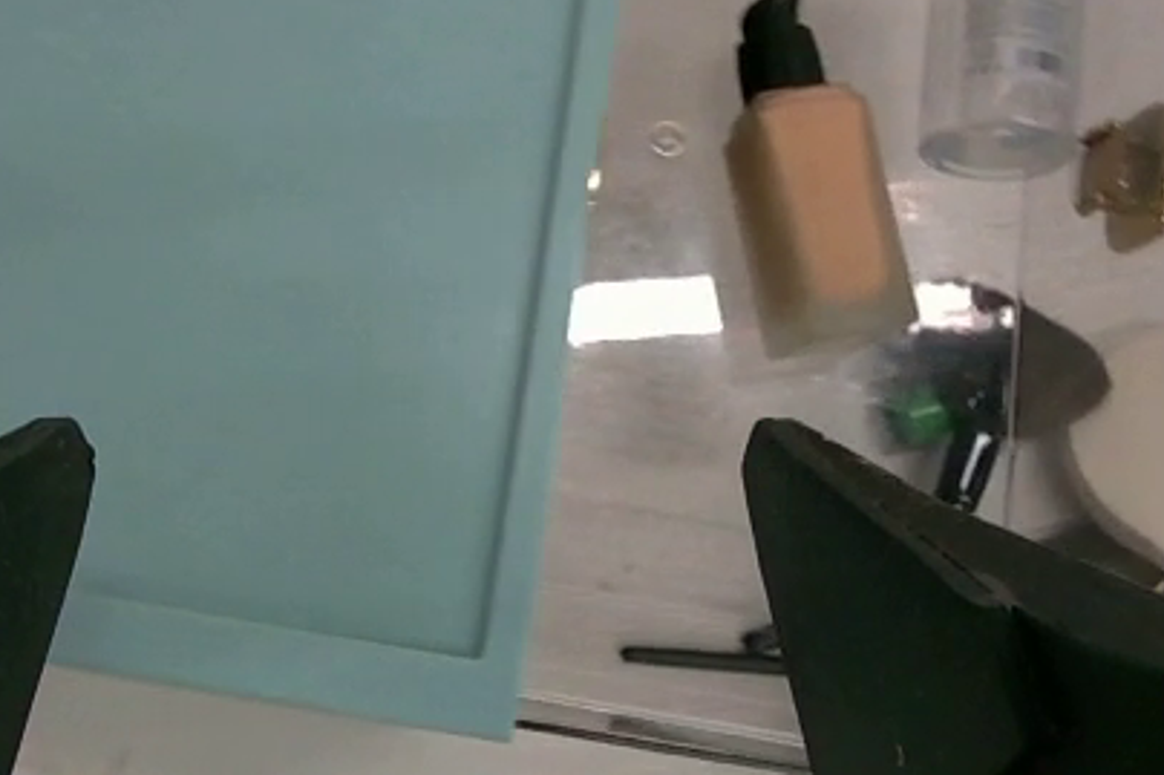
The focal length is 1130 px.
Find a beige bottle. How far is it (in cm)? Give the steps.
Location: (831, 283)
Endpoints: (734, 183), (878, 154)
Size in the image = √((878 - 734)² + (183 - 154)²) = 147 px
Real size ≈ 3.9 cm
Depth = focal length × real size / size in the image = 1130 × 3.9 / 147 = 30.0 cm
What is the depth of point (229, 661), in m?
0.220
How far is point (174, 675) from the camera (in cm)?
21.9
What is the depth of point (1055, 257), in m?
0.316
